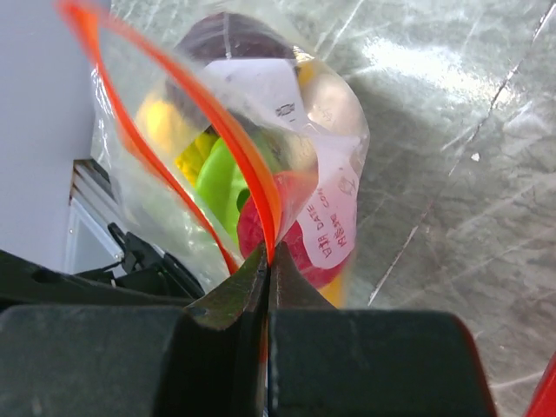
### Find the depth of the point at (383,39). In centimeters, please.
Its depth is about 26 cm.

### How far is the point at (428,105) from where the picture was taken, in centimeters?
I'd estimate 25 cm.

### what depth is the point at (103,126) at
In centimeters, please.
The camera is 52 cm from the point at (103,126).

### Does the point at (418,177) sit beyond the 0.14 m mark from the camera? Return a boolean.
True

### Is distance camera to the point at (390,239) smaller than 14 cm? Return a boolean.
False

